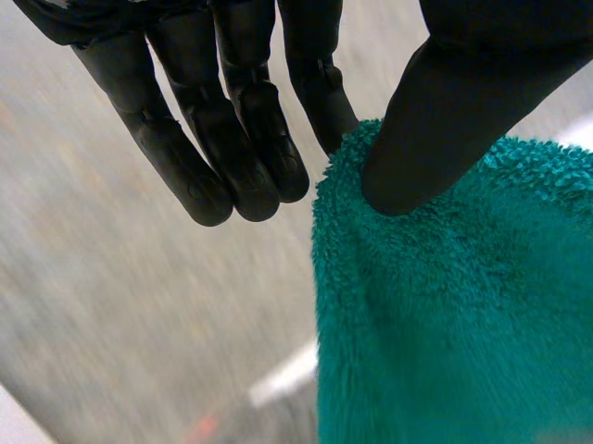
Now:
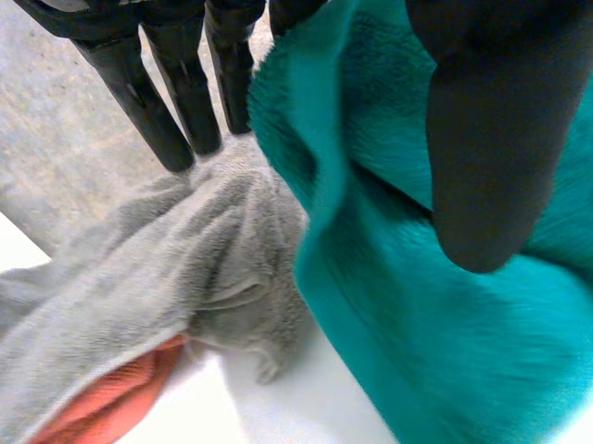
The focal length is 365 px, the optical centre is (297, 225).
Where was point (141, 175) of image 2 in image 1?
[192, 409]
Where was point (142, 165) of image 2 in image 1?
[193, 400]
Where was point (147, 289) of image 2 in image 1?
out of view
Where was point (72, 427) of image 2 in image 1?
out of view
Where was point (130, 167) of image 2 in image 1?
[183, 404]
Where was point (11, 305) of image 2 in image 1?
out of view
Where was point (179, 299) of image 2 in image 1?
out of view
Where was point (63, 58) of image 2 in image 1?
[136, 325]
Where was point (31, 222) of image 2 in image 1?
out of view
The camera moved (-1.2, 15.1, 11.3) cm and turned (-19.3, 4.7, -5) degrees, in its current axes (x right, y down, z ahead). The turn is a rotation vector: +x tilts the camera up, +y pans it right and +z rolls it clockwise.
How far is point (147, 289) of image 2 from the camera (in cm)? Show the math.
In image 1: out of view, so can't triangulate
Depth by eye ~ 22.2 cm
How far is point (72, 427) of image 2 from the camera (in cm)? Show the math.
In image 1: out of view, so can't triangulate
Depth by eye ~ 18.2 cm
